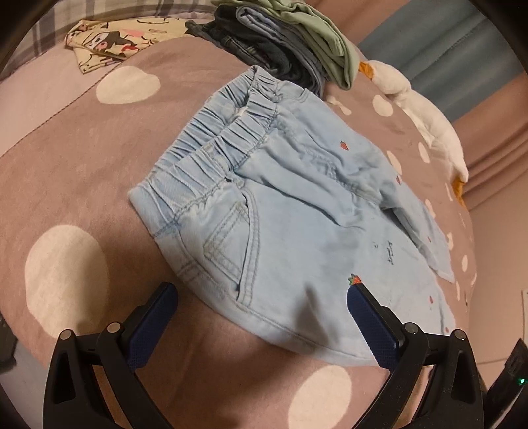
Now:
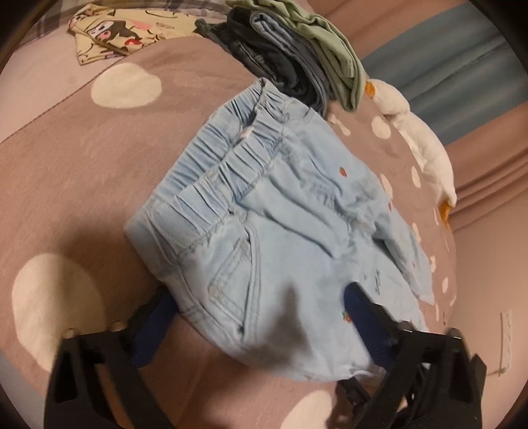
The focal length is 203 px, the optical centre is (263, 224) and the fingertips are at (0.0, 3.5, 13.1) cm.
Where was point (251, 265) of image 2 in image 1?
[248, 226]
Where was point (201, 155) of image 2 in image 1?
[198, 132]
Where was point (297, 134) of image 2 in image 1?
[291, 111]
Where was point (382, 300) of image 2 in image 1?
[396, 271]
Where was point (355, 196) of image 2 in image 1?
[358, 166]
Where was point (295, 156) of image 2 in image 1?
[290, 130]
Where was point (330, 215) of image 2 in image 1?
[331, 184]
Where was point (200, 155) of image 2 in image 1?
[197, 132]
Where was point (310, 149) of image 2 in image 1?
[306, 125]
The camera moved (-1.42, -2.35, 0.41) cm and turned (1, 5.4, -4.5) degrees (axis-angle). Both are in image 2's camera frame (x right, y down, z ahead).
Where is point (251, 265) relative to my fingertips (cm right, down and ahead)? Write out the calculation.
Same point in image 1: (248, 226)
Lens distortion: small
Without the rotation = (248, 226) rotated by (-1, -5.4, 4.5) degrees = (228, 228)
Disparity in y = 228 - 265 = -37 px
Pixels from centre = 228 - 224 = 4 px
Depth = (focal length · move down - pixels from centre · move ahead) / disparity = (203 · (-2.35) - 4 · 0.41) / (-37) = (-477.05 - 1.64) / (-37) = -478.69 / (-37) = 12.9 cm
Right of the camera = (x - centre x) · depth / focal length = (251 - 263) · 12.9 / 203 = -0.8 cm
Down from the camera = (y - centre y) · depth / focal length = (265 - 224) · 12.9 / 203 = 2.6 cm
Offset = (right, down, depth) - fingertips = (-0.8, 2.6, 12.9) - (0.0, 3.5, 13.1) = (-0.8, -0.9, -0.2) cm
If I closed now, would that point be between the fingertips? yes
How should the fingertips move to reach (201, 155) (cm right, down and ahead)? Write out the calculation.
Same point in image 1: (198, 132)
Lens distortion: too large to triangulate
Depth by eye ≈ 12.8 cm
Right of the camera ≈ -4.2 cm
Down from the camera ≈ -4.7 cm
Offset = (right, down, depth) - fingertips = (-4.2, -4.7, 12.8) - (0.0, 3.5, 13.1) = (-4.2, -8.2, -0.3) cm
If I closed now, would that point be between the fingertips? no
